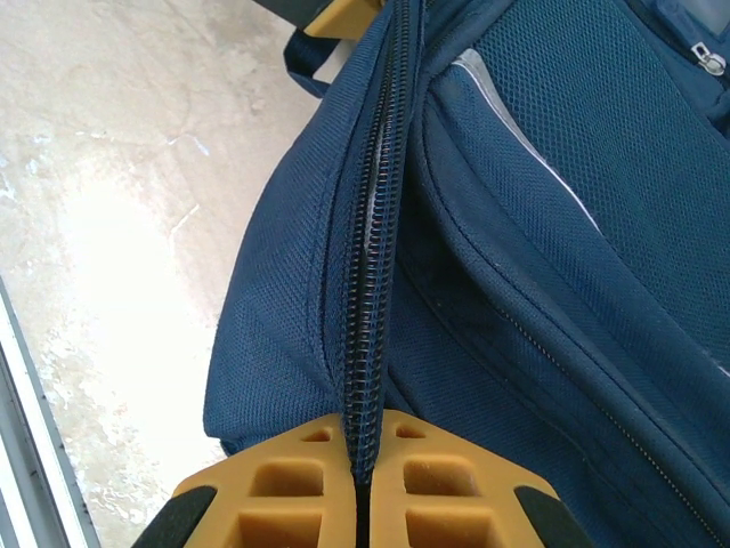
### Pixel (180, 82) vs pixel (376, 416): is the first one nearer the camera?
nope

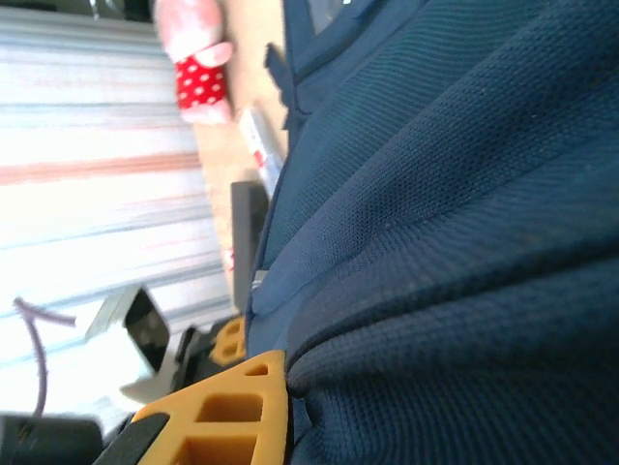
### Pixel (265, 411) vs pixel (20, 376): is the first one nearer the camera?
yep

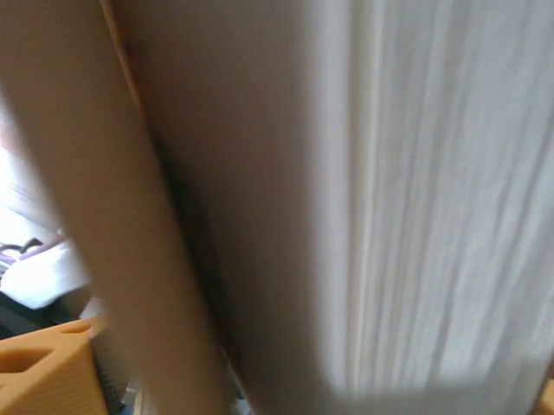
### Pixel (50, 288) vs pixel (88, 352): is the first one nearer the camera?
nope

